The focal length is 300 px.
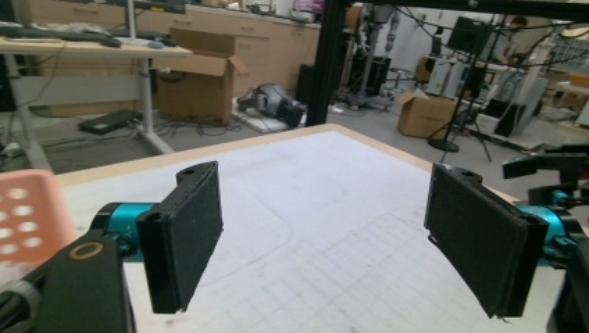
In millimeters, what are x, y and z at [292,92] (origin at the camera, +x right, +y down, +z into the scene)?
(-29, -873, 3543)

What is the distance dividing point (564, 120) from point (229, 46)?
13.828 feet

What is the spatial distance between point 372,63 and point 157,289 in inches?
165.88

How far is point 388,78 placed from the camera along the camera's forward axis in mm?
4626

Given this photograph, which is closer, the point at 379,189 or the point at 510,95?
the point at 379,189

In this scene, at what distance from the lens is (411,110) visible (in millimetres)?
2780

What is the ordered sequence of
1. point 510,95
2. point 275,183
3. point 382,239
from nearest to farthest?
point 382,239, point 275,183, point 510,95

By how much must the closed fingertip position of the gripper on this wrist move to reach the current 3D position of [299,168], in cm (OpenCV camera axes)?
(-0.2, -0.4, 38.8)

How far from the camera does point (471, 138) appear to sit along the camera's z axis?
3.070 m

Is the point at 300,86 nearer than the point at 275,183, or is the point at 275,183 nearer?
the point at 275,183

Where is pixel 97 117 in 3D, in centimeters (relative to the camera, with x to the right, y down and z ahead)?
(-142.7, -35.8, 217.1)

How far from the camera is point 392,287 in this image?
294 mm

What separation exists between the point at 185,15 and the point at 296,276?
261.1cm

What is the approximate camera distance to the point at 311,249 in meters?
0.328

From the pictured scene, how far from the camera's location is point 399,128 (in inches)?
118.13

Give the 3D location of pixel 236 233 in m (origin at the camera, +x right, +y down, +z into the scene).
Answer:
(-0.064, 0.074, 0.334)

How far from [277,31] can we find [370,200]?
9.887ft

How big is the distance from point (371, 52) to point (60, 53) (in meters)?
3.165

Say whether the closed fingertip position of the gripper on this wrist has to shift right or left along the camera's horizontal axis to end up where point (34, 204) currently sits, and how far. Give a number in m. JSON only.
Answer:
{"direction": "left", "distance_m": 0.220}

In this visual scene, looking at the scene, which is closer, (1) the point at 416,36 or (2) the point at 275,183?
(2) the point at 275,183

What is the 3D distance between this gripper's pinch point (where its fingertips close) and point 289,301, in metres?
0.187

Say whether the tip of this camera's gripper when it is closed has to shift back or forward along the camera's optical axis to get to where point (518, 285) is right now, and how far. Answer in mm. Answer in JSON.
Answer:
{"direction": "back", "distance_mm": 48}

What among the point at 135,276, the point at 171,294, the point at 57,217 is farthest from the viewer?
the point at 135,276

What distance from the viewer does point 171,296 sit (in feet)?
0.227

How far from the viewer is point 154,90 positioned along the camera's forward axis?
2.342m

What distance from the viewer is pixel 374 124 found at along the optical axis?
123.47 inches

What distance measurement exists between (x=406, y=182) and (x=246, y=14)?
2.748 metres
